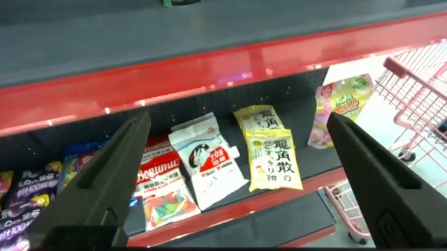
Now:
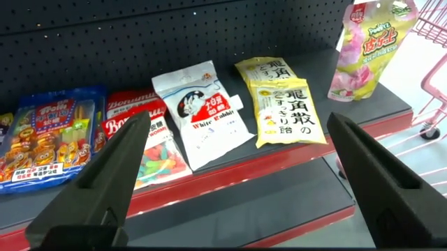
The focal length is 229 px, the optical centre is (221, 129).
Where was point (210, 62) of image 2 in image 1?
[213, 115]
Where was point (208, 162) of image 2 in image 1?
[212, 204]
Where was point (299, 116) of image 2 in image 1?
[282, 165]
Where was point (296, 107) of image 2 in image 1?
[281, 157]
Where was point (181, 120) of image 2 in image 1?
[192, 170]
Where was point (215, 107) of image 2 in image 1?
[218, 159]
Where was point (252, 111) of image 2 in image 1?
[247, 158]
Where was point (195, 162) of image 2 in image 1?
[202, 203]
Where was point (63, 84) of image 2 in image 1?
[97, 135]
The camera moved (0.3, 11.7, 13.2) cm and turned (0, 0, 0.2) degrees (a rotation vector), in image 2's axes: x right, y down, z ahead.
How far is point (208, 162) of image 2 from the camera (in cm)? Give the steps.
Match in image 1: (212, 204)
Lens distortion: small
With the camera's turn undone = (212, 204) rotated by (0, 0, -0.2) degrees = (212, 204)
Disparity in y = 204 − 162 = 42 px
Pixels from centre = 204 − 129 = 75 px
Depth = (focal length × move down − pixels from centre × move ahead) ÷ disparity = (229 × 11.7 − 75 × 13.2) ÷ 42 = (2679.3 − 990) ÷ 42 = 1689.3 ÷ 42 = 40.2 cm
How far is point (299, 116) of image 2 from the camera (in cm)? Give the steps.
Match in image 1: (282, 165)
Lens distortion: small
With the camera's turn undone = (282, 165) rotated by (0, 0, -0.2) degrees = (282, 165)
Disparity in y = 165 − 116 = 49 px
Pixels from centre = 165 − 129 = 36 px
Depth = (focal length × move down − pixels from centre × move ahead) ÷ disparity = (229 × 11.7 − 36 × 13.2) ÷ 49 = (2679.3 − 475.2) ÷ 49 = 2204.1 ÷ 49 = 45.0 cm
